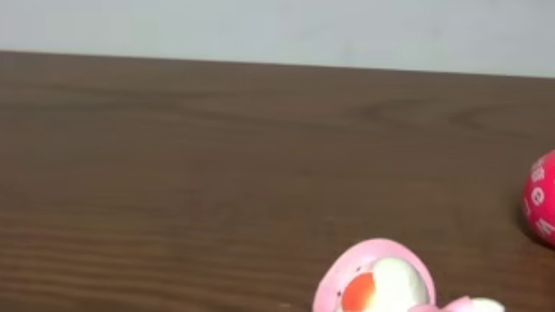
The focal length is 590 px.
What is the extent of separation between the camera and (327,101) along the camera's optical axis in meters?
0.547

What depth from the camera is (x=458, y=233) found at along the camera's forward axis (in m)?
0.372

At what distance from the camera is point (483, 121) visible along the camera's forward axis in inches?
19.56

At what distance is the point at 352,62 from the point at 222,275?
316mm

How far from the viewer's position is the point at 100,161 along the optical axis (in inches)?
18.96

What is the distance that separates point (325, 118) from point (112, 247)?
214mm

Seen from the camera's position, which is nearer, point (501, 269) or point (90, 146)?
point (501, 269)

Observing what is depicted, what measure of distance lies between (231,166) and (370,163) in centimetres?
10.6

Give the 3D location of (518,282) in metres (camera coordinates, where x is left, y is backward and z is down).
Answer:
(-0.144, -0.330, 0.076)

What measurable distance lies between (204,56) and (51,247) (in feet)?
0.967

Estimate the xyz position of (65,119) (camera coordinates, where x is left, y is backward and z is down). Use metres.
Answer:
(0.175, -0.544, -0.031)

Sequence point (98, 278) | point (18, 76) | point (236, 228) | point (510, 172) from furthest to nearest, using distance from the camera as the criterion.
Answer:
point (18, 76)
point (510, 172)
point (236, 228)
point (98, 278)

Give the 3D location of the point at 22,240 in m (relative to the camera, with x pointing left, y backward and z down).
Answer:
(0.155, -0.402, 0.053)

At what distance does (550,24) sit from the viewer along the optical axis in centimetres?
53.8

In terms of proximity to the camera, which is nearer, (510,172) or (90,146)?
(510,172)

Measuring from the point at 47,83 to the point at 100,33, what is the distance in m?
0.076

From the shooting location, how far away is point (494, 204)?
0.396m

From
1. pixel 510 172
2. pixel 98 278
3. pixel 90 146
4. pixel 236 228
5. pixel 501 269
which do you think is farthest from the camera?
pixel 90 146

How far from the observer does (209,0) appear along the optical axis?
599mm

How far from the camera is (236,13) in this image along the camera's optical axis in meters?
0.601

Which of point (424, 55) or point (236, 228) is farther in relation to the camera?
point (424, 55)

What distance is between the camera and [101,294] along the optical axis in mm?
354

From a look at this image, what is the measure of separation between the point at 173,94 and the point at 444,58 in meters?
0.266
